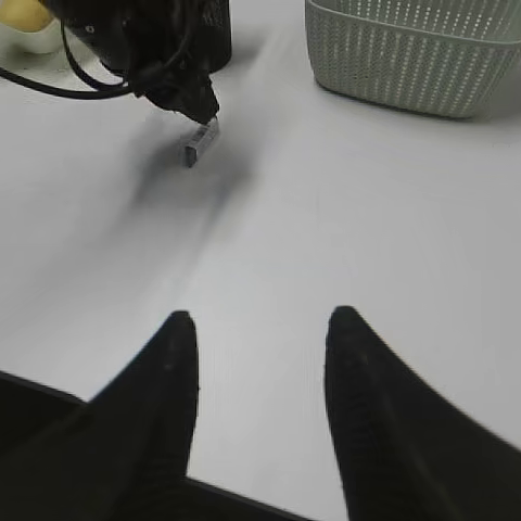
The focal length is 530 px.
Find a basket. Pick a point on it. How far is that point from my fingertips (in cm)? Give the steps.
Where the fingertips would meet: at (263, 352), depth ≈ 12.1 cm
Basket: at (432, 56), depth ≈ 45.2 cm
Ahead = object depth - fingertip depth = 45.2 - 12.1 = 33.1 cm
Right of the fingertips ≈ 13.9 cm
Down from the fingertips ≈ -18.1 cm
Total distance = √(ahead² + right² + down²) = √(33.1² + 13.9² + (-18.1)²) = 40.2 cm
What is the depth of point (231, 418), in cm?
33.3
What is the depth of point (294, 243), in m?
0.413
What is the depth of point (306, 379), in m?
0.348
